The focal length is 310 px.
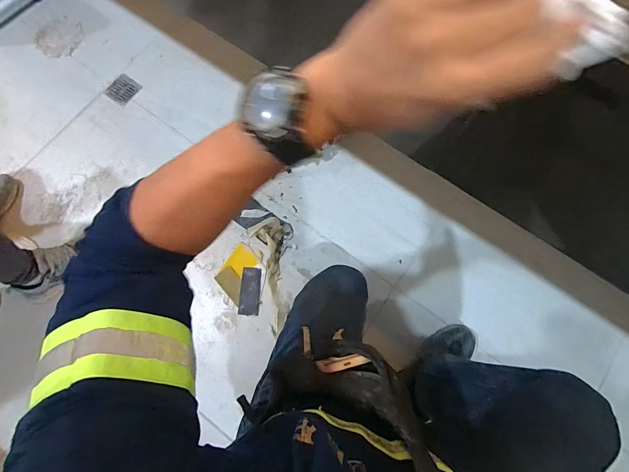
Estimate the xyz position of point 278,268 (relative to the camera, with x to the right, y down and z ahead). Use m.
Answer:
(-0.110, 0.098, 0.957)

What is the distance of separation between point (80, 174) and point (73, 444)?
1152 millimetres

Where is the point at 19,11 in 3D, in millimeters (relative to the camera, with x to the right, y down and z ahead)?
(-1123, -858, 1198)

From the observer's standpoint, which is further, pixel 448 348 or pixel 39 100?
pixel 39 100

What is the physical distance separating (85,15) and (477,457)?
1.753m

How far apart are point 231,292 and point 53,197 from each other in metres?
0.693

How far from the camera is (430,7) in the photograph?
0.511 ft

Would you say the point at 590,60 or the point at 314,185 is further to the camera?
the point at 314,185

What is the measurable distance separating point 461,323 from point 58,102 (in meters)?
1.543

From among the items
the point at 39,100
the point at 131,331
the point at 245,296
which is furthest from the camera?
the point at 39,100

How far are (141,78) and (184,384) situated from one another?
128.0 centimetres

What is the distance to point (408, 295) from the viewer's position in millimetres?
950

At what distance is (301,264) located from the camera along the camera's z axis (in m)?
0.965

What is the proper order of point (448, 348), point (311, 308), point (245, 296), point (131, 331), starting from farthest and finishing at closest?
point (245, 296) > point (448, 348) > point (311, 308) > point (131, 331)

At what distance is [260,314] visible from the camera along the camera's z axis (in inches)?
36.65

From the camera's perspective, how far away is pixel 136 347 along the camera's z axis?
8.76 inches

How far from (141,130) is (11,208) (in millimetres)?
483

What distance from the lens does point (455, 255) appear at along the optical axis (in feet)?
3.128

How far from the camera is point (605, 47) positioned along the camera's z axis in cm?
16.6

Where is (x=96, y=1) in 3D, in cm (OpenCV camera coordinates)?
(-81.3, -87.5, 117.3)

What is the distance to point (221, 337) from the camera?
0.914m

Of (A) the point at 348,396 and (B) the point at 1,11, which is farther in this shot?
(B) the point at 1,11

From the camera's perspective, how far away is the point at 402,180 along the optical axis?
1.008 m
